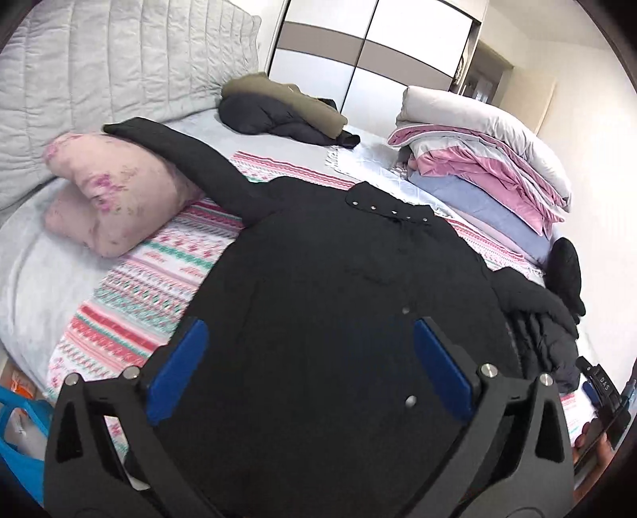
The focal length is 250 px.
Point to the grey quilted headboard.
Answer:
[100, 60]

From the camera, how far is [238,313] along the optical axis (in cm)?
29.1

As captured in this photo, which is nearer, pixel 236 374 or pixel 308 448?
pixel 308 448

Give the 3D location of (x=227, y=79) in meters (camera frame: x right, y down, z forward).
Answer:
(-0.402, -0.856, 0.942)

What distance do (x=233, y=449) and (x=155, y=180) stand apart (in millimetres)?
355

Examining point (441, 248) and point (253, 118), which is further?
point (253, 118)

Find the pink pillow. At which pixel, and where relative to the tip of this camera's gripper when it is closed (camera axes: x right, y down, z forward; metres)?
[112,199], offset (-0.250, -0.101, 0.102)

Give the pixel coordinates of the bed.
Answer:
(32, 279)

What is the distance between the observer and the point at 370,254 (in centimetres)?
44.7

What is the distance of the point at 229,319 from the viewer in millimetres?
281

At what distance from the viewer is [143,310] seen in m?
0.261

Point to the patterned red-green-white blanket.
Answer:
(159,279)

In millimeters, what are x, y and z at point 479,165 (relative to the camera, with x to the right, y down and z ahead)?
(604, -303, 668)

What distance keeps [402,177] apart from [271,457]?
0.902m

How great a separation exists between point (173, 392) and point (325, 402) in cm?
21.7

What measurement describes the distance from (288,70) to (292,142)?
4.852ft

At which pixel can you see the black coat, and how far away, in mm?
(339, 299), 351 mm

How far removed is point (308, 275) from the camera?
368 millimetres

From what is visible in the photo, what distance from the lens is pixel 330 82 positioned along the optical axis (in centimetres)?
177.5

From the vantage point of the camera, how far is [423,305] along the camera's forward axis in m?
0.386

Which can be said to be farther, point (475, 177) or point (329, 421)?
point (475, 177)

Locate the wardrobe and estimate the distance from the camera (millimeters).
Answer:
(358,52), 1559 millimeters

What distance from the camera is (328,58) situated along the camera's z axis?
1628 mm
